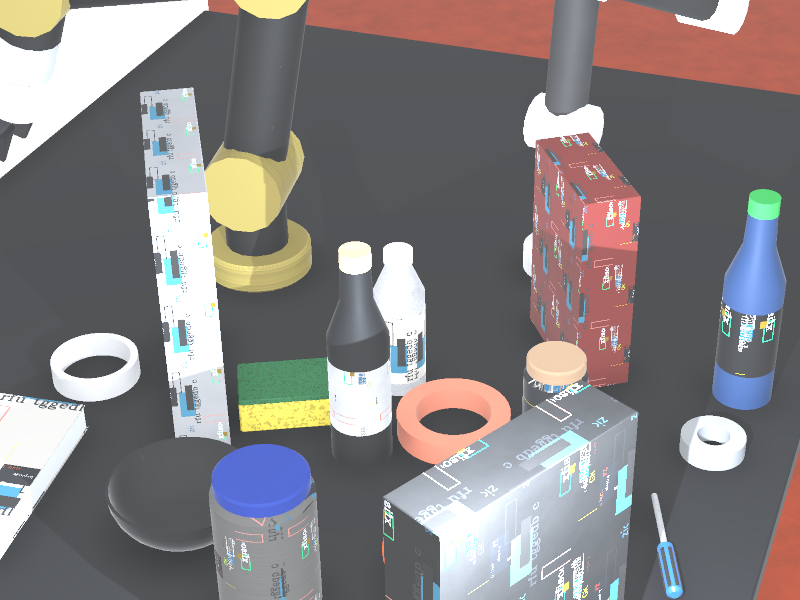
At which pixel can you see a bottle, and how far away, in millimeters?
[751,310], 1579 millimeters

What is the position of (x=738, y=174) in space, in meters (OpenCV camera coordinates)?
(0.431, -0.160, 2.060)

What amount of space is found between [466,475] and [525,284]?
732 millimetres

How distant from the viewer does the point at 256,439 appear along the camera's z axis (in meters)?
1.617

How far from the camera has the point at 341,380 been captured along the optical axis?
152.3 centimetres

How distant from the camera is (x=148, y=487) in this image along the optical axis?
60.24 inches

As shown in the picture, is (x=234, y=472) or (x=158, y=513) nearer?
(x=234, y=472)

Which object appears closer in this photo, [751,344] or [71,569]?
[71,569]

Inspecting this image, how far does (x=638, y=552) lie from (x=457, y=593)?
1.258 ft

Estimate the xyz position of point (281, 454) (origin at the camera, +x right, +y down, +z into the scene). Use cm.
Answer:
(-10.0, 13.0, 136.0)

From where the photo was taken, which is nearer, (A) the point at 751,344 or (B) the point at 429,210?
(A) the point at 751,344

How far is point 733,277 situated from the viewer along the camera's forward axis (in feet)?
5.184

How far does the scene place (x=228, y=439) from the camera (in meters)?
1.599

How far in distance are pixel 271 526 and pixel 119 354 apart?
484 mm

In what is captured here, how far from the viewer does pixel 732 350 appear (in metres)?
1.613

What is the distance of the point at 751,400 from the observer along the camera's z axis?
163.8 cm

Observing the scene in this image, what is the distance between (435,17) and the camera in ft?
15.087

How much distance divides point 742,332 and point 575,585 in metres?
0.453
